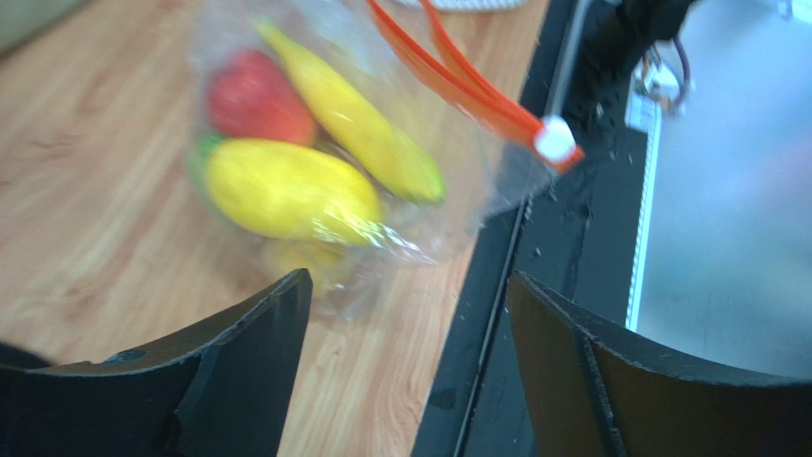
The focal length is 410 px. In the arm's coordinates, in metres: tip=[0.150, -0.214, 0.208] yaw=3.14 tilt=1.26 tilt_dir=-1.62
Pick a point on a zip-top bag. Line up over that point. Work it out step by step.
Zip-top bag: at (467, 190)
Going straight down, the gripper lands at: (371, 347)
Error right in the picture: about 0.085 m
Error up in the picture: about 0.150 m
Picture right, in the arm's axes = (cos(yaw), sin(yaw)) = (cos(3.14), sin(3.14)) = (-1.000, 0.002)
Picture up, in the arm's axes = (-sin(yaw), cos(yaw)) = (-0.002, -1.000)
Move = error right * picture right + error up * picture up = 0.085 * (-1.000, 0.002) + 0.150 * (-0.002, -1.000) = (-0.085, -0.150) m
Goal = tip + move = (0.150, -0.214) + (-0.085, -0.150) = (0.065, -0.364) m
Length of the move = sqrt((-0.085)^2 + (-0.150)^2) = 0.172 m
Already lined up (within 0.02 m)? 0.172 >= 0.02, so no
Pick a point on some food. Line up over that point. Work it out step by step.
Food: at (291, 190)
Going straight down, the gripper lands at: (371, 347)
Error right in the picture: about -0.060 m
Error up in the picture: about 0.080 m
Picture right, in the arm's axes = (cos(yaw), sin(yaw)) = (cos(3.14), sin(3.14)) = (-1.000, 0.002)
Picture up, in the arm's axes = (-sin(yaw), cos(yaw)) = (-0.002, -1.000)
Move = error right * picture right + error up * picture up = -0.060 * (-1.000, 0.002) + 0.080 * (-0.002, -1.000) = (0.060, -0.080) m
Goal = tip + move = (0.150, -0.214) + (0.060, -0.080) = (0.210, -0.294) m
Length of the move = sqrt(0.060^2 + (-0.080)^2) = 0.100 m
Already lined up (within 0.02 m)? 0.100 >= 0.02, so no
